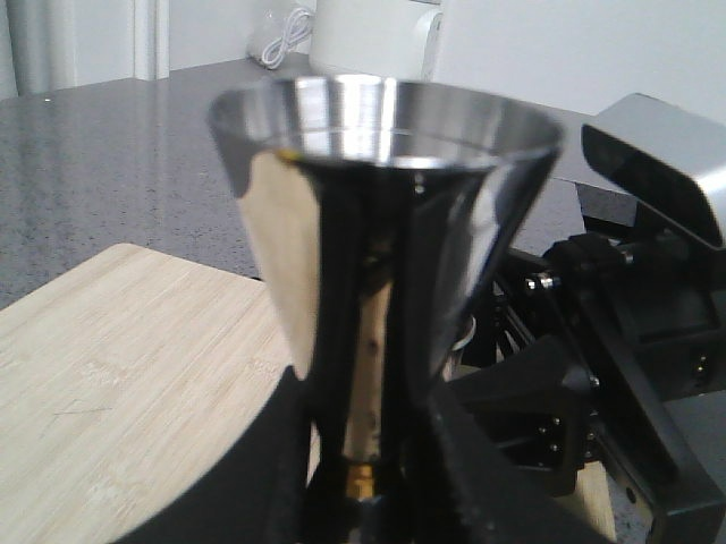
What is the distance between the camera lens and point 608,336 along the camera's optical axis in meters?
0.189

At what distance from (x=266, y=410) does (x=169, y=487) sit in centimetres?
12.9

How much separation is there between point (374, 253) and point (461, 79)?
1208 millimetres

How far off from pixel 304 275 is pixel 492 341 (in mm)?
191

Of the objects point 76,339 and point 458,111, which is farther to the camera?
point 76,339

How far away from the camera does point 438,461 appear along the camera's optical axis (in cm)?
7.7

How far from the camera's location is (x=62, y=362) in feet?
0.776

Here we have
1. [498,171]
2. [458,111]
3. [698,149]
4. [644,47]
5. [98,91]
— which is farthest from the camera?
[644,47]

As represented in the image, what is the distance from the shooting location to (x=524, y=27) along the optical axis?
3.648 feet

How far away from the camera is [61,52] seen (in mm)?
688

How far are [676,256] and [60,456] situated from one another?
234 millimetres

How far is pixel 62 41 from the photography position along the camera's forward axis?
0.683 meters

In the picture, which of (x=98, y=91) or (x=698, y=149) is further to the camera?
(x=98, y=91)

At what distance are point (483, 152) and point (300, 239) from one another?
2.02 inches

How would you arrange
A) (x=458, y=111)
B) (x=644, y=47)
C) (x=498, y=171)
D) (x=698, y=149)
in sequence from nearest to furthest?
(x=498, y=171)
(x=458, y=111)
(x=698, y=149)
(x=644, y=47)

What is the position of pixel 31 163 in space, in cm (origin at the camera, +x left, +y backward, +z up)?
(27.6, -46.8, 7.1)

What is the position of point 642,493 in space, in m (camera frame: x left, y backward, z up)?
(-0.078, -0.159, -0.069)

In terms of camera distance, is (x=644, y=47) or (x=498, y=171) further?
(x=644, y=47)

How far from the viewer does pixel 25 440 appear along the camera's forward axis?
199mm

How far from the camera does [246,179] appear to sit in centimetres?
6.5

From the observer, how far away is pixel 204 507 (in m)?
0.062

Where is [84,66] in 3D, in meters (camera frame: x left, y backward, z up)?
(0.356, -0.720, 0.233)

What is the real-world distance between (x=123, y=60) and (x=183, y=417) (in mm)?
703
